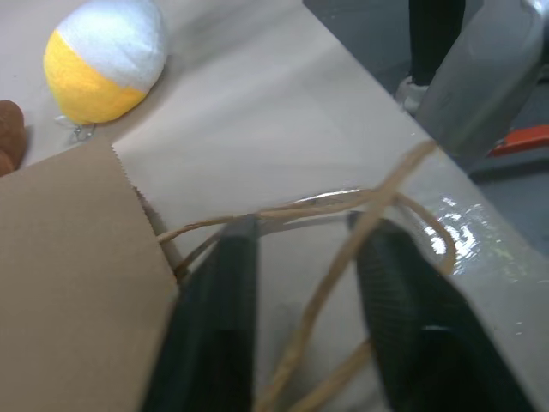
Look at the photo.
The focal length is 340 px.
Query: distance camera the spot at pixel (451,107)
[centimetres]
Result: Close to 35.0 centimetres.
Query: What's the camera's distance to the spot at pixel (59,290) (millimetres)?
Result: 108 millimetres, roughly.
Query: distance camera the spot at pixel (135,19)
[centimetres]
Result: It's roughly 20.2 centimetres from the lens.
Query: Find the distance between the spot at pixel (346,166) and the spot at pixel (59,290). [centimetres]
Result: Approximately 11.3 centimetres.
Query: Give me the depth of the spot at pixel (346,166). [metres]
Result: Approximately 0.139 metres.
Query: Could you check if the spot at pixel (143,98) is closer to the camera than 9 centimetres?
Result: nope
